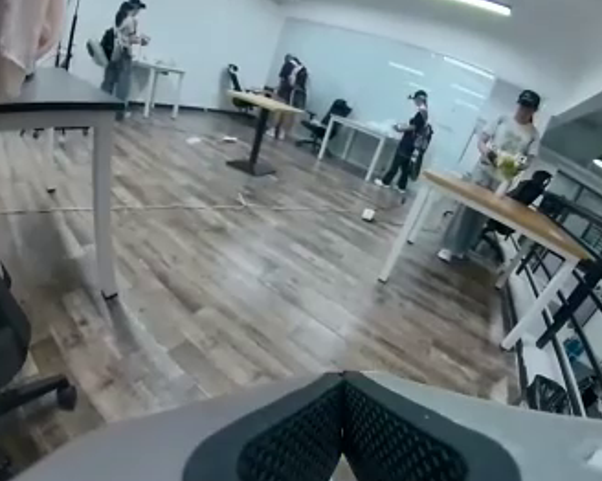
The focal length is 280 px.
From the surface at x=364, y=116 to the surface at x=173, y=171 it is 370.3 cm.
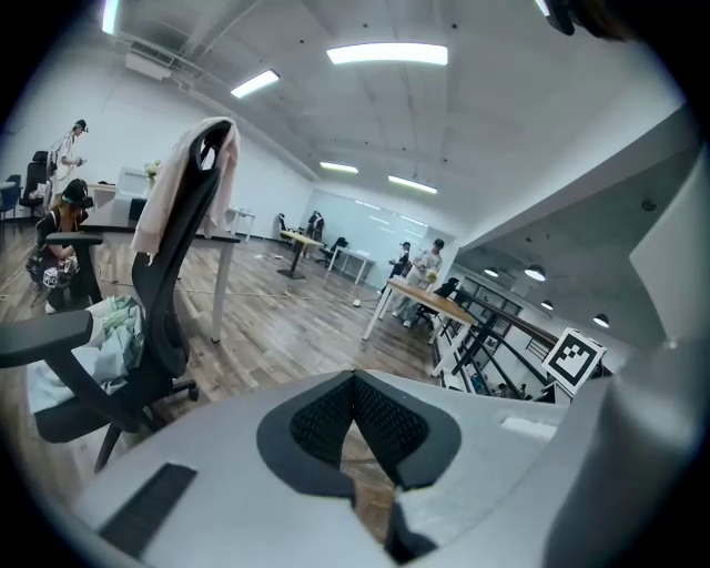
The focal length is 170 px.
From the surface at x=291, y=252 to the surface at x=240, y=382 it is 459.3 cm.
